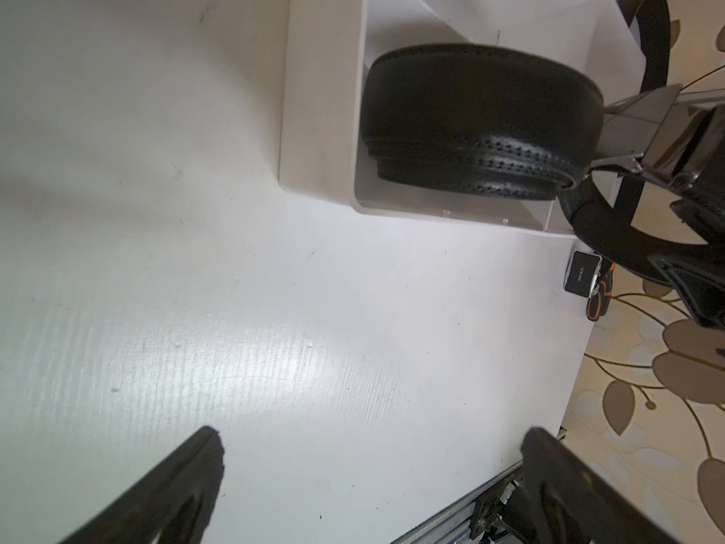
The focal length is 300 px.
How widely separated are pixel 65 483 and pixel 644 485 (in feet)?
3.009

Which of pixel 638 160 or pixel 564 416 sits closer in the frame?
pixel 638 160

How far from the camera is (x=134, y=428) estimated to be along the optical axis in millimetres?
165

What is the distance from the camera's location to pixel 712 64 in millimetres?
502

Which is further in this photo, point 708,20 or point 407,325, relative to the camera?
point 708,20

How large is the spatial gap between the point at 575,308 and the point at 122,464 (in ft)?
2.110

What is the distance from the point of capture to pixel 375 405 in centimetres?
27.7

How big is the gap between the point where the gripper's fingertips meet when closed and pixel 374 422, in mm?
203

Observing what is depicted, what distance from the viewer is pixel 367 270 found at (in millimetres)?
233

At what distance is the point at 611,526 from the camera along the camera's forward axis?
59mm

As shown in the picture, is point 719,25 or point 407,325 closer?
point 407,325

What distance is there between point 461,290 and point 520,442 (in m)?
0.391

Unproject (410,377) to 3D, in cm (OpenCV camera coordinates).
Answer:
(4.8, 9.7, 29.8)

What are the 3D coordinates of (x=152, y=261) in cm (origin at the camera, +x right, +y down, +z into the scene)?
(-10.2, -0.5, 15.2)

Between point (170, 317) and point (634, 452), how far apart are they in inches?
34.92

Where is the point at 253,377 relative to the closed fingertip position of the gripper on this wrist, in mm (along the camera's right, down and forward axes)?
(-73, 14, 103)

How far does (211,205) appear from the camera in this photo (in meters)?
0.161

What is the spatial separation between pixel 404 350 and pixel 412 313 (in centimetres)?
3.4

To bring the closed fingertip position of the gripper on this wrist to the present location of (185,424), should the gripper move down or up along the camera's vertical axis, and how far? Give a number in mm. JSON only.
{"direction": "down", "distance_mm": 33}

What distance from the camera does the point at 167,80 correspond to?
0.139 meters

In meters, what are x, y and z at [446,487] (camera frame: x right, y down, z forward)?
(0.113, 0.269, 0.402)

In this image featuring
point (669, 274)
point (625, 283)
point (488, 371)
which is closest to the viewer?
point (669, 274)

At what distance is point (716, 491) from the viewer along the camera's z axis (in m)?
0.534

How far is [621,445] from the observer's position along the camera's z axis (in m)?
0.642

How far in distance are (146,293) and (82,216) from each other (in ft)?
0.132

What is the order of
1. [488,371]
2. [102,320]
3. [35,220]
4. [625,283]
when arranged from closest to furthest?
[35,220] → [102,320] → [488,371] → [625,283]

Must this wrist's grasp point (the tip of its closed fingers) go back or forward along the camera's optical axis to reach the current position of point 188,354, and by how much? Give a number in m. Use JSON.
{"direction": "forward", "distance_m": 0.077}
